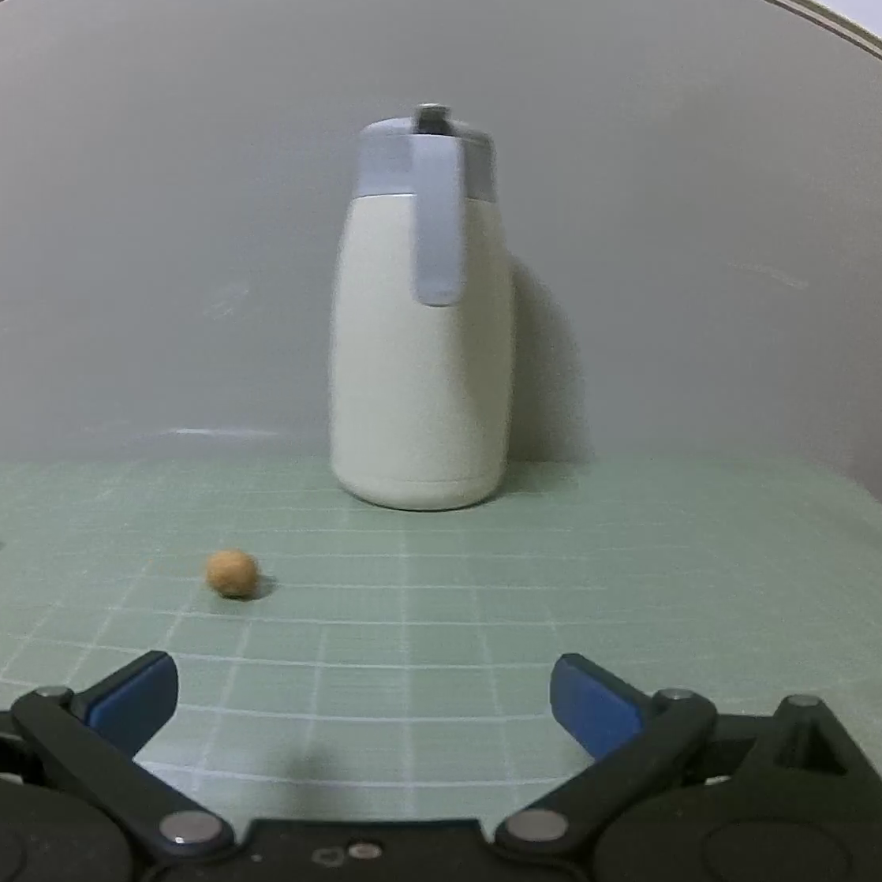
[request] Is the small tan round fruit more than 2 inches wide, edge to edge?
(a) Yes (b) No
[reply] (b) No
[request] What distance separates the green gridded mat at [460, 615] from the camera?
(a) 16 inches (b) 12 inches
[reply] (b) 12 inches
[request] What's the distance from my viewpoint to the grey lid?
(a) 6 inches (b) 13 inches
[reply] (b) 13 inches
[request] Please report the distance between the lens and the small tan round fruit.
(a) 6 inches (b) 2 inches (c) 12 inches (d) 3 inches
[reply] (c) 12 inches
